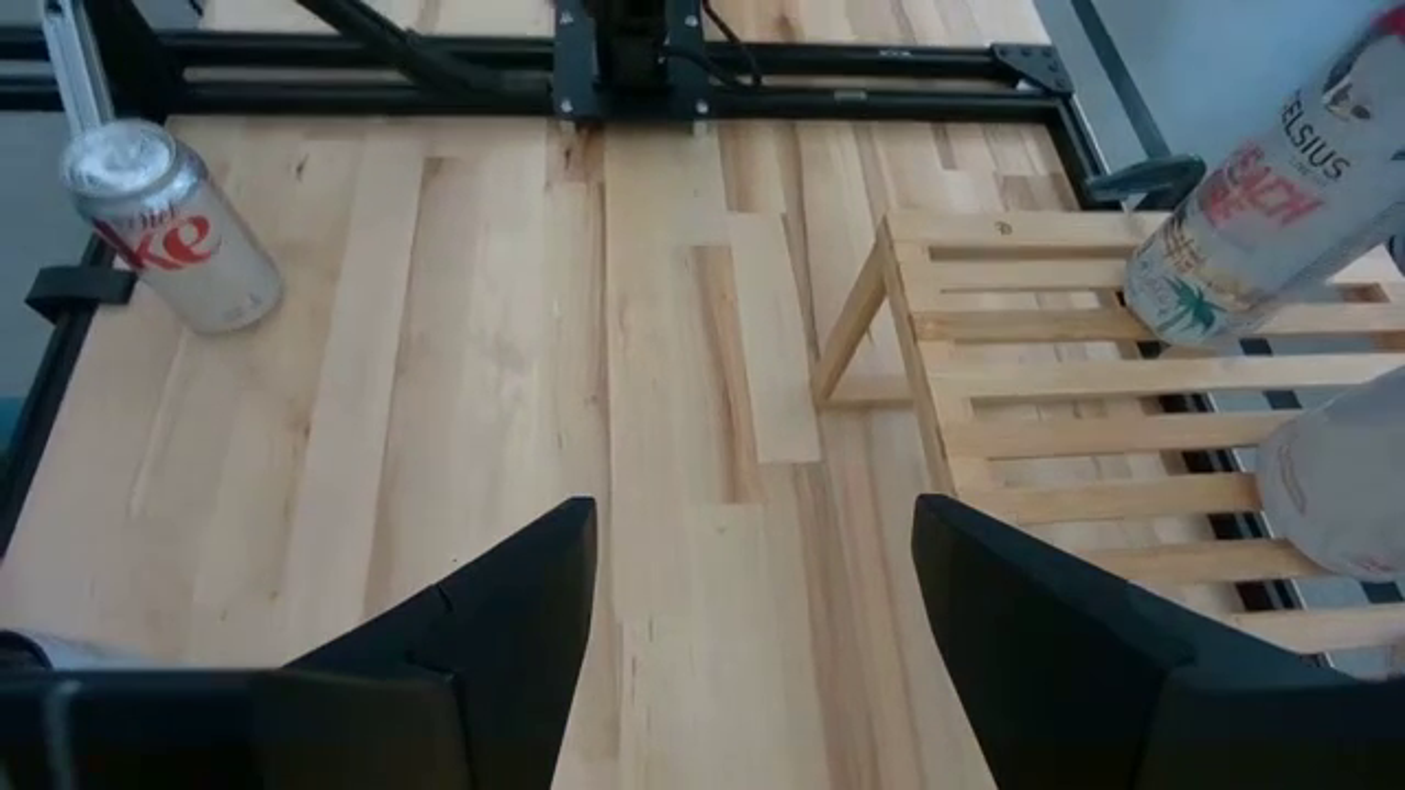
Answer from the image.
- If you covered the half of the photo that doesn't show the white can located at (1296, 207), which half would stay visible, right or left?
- Right
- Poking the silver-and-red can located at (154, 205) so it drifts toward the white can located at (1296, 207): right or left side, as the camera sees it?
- Left
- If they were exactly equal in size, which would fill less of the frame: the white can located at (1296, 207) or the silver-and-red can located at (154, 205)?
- The silver-and-red can
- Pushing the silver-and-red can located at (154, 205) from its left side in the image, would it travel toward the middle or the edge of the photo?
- The middle
